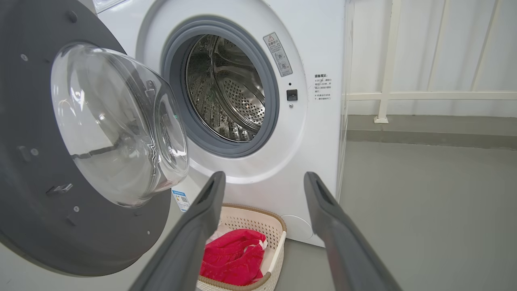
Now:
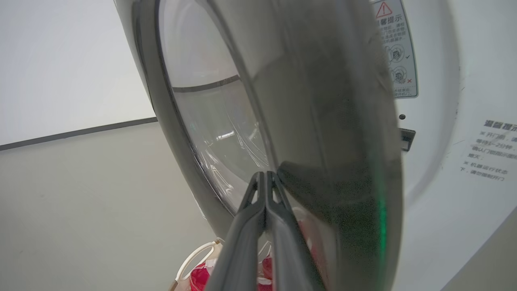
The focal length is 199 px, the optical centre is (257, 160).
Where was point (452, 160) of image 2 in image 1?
[310, 97]
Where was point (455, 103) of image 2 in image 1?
[302, 70]
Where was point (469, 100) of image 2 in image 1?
[306, 67]
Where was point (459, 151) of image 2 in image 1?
[311, 91]
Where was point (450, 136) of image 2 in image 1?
[306, 85]
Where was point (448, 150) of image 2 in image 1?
[307, 92]
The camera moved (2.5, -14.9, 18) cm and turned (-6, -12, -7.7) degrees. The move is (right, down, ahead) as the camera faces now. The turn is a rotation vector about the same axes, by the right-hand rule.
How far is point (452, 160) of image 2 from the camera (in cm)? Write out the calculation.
Match in image 1: (310, 97)
Lens distortion: too large to triangulate
Depth by eye ≈ 17.9 cm
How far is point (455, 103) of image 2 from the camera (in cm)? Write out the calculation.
Match in image 1: (302, 70)
Lens distortion: too large to triangulate
Depth by eye ≈ 16.0 cm
